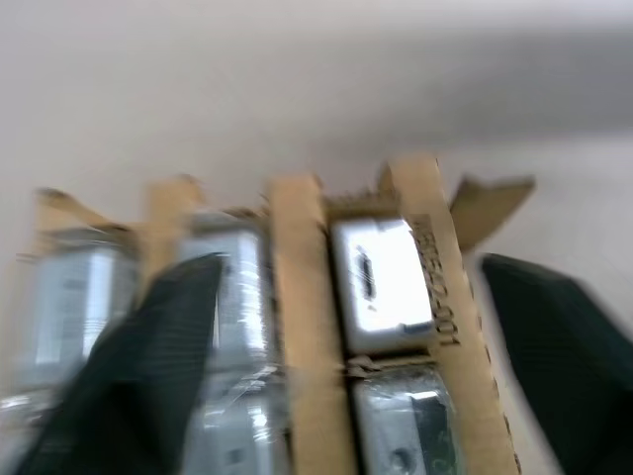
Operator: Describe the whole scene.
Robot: Several shiny silver items sit in rows between brown cardboard strips, some of them under clear plastic. Two dark, blurry gripper fingers reach in from the lower part of the view. The background is a plain pale grey surface.
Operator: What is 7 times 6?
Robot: It is 42.
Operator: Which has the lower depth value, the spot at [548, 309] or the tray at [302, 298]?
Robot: spot at [548, 309]
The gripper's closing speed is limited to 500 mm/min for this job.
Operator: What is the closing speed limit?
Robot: 500 mm/min
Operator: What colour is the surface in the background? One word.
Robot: Grey
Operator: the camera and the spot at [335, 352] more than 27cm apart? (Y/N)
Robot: N.
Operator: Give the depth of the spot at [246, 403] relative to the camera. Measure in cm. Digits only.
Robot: 10.7
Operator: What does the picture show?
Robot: It shows shiny silver metal-like items packed in brown cardboard, with dark gripper fingers in front.
